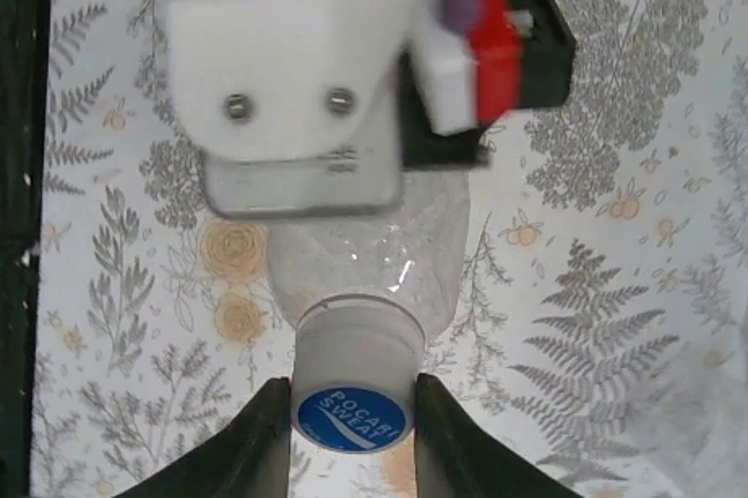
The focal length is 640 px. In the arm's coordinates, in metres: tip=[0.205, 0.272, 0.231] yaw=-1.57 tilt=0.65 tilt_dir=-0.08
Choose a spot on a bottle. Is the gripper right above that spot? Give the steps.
Bottle: pixel (365, 286)
Where the gripper would land: (354, 390)
Error right in the image ≈ 0.003 m
Error up in the image ≈ 0.024 m
Image right, in the arm's axes = (cos(yaw), sin(yaw)) = (cos(-1.57), sin(-1.57)) = (0.001, -1.000)
Image up, in the arm's axes = (-sin(yaw), cos(yaw)) = (1.000, 0.001)
Move = error right × image right + error up × image up = 0.003 × (0.001, -1.000) + 0.024 × (1.000, 0.001) = (0.024, -0.003) m
New position = tip + move = (0.205, 0.272) + (0.024, -0.003) = (0.229, 0.269) m
Distance to move = √(0.024² + (-0.003)²) = 0.024 m
Lined up (within 0.02 m)? 0.024 ≥ 0.02, so no
